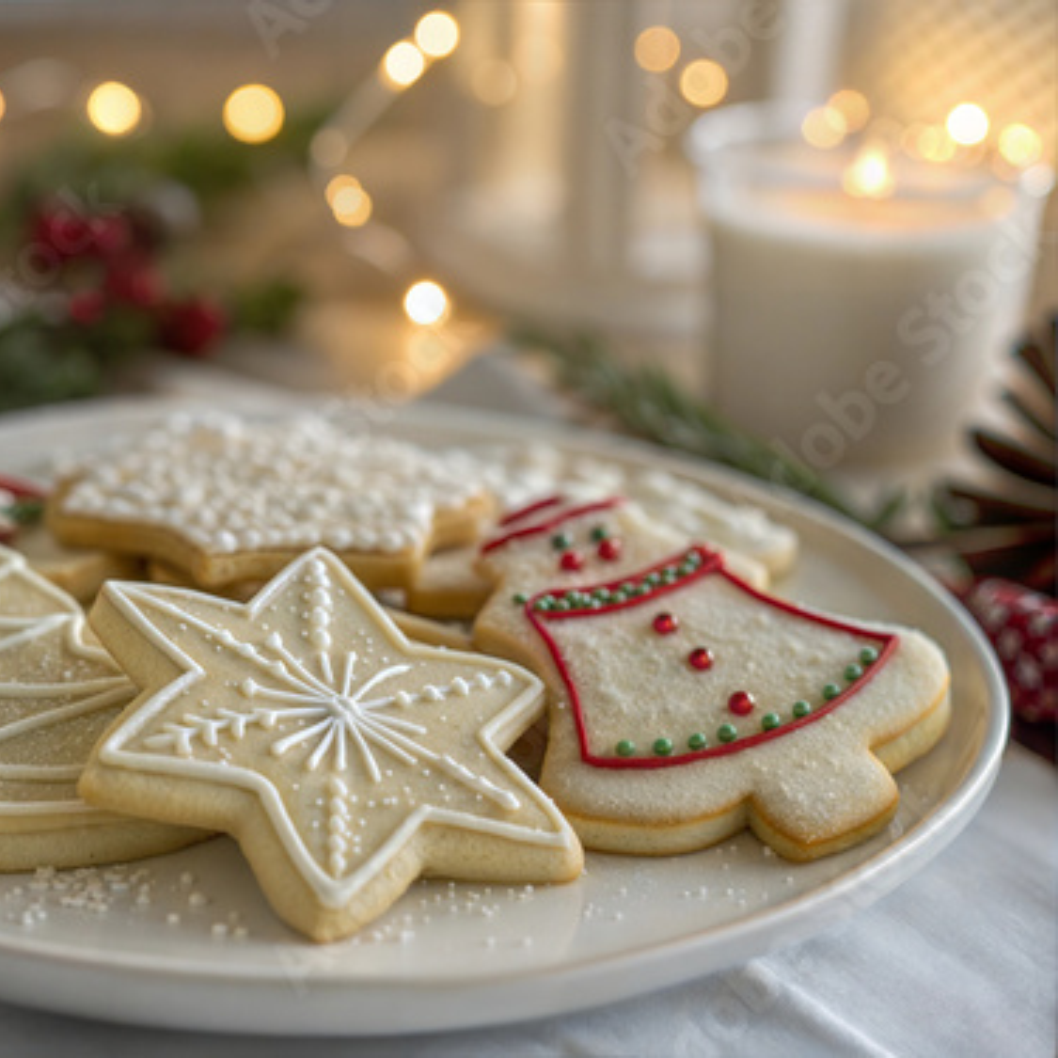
* **greater camera distance (the cookie with red icing trim at (701, 689), the pine needle sprig at (689, 421)):** pine needle sprig
* **the cookie with red icing trim at (701, 689)–the pine needle sprig at (689, 421) distance (inches):** 5.6
